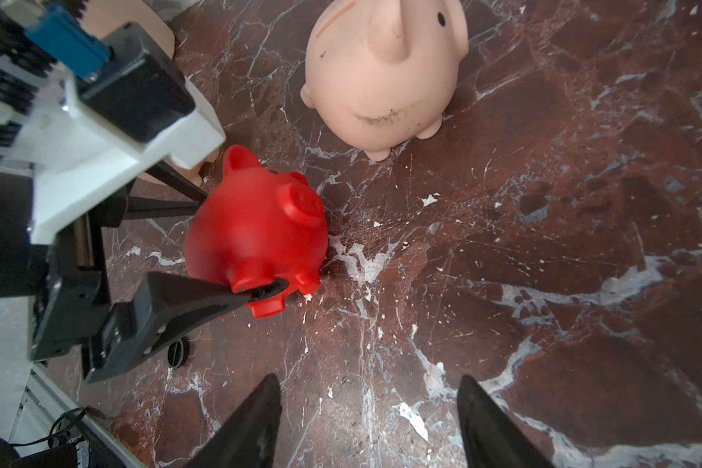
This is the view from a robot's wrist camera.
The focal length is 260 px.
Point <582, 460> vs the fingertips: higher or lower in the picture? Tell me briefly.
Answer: Point <582, 460> is lower in the picture.
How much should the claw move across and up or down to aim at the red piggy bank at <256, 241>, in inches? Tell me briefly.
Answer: 3.0 inches left and 0.2 inches up, roughly.
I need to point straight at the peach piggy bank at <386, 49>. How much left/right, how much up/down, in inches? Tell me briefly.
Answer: 0.4 inches right and 4.3 inches up to line up with the peach piggy bank at <386, 49>.
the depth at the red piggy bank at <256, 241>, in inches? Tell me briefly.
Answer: The red piggy bank at <256, 241> sits about 7.0 inches away.
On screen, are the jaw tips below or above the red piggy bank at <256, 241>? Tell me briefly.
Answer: In the photo, the jaw tips are below the red piggy bank at <256, 241>.
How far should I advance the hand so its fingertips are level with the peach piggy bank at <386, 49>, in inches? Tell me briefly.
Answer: 4.6 inches along the approach axis.
